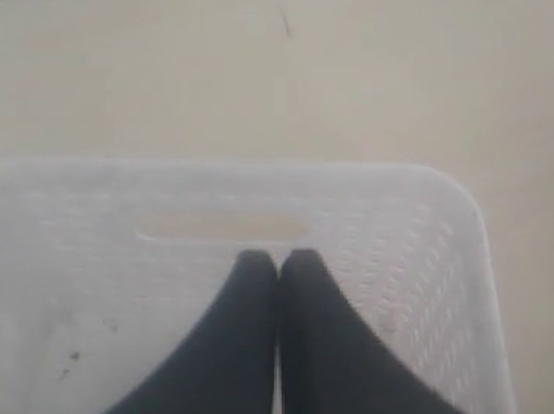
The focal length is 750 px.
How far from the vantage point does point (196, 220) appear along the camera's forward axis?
235mm

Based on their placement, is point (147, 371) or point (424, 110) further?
point (424, 110)

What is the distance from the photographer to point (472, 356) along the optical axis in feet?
0.653

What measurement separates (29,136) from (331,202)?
0.532 ft

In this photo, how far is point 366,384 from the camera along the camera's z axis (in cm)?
7.9

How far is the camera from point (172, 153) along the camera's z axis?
0.320m

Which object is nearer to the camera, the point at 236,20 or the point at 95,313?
the point at 95,313

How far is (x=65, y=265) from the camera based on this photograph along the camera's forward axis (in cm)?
25.5

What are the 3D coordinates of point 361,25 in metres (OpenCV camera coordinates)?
(0.041, -0.088, 0.356)

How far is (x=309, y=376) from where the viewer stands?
8.1 centimetres

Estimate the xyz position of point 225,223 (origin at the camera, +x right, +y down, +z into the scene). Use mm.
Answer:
(-16, 5, 236)

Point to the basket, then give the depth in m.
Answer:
[410, 246], 0.233 m

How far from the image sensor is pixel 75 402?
268mm

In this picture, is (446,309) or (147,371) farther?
(147,371)

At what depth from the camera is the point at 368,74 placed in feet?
1.121

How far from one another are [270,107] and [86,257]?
116mm

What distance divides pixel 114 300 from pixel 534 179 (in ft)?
0.577

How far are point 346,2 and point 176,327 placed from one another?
0.181 meters
